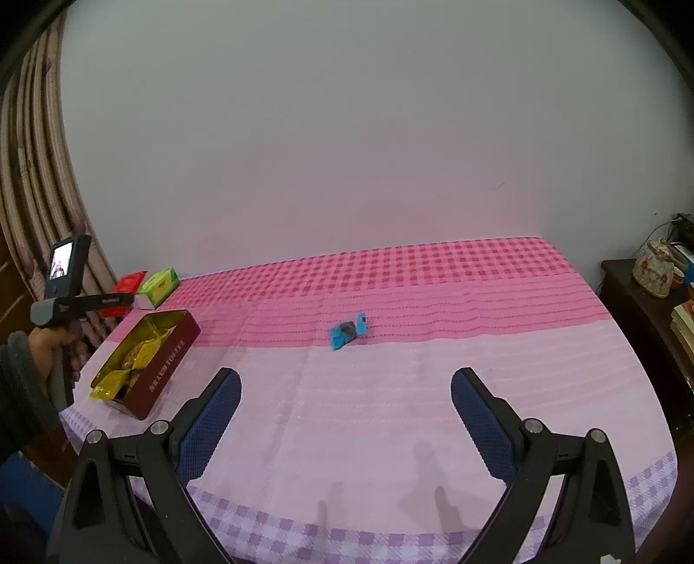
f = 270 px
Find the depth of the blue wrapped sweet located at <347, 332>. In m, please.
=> about 0.376 m
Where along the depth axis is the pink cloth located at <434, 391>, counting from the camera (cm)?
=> about 27.6 cm
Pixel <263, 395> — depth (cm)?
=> about 32.4 cm
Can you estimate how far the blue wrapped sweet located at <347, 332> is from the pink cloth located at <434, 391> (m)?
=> about 0.150 m
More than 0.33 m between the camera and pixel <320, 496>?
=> no
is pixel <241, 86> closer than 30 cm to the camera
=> no
